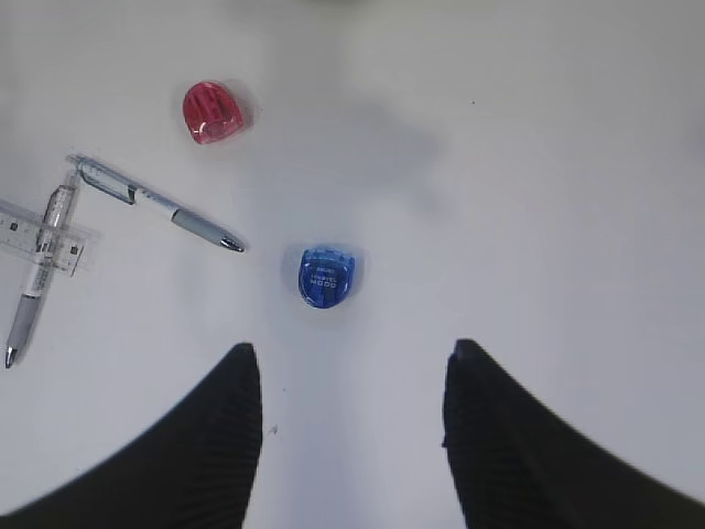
**Give the distance from the end effector fingertips to the pink sharpener seen at (210, 110). Give it in cm.**
30.9

**In this picture, the pen is left of the gripper or right?**
left

**Compute the distance along the gripper's forward axis from the finger tips to the pen. Give it in cm.**
27.6

**L/R offset to the blue sharpener seen at (327, 277) from the tips in cm? Positive means right.**
-1.1

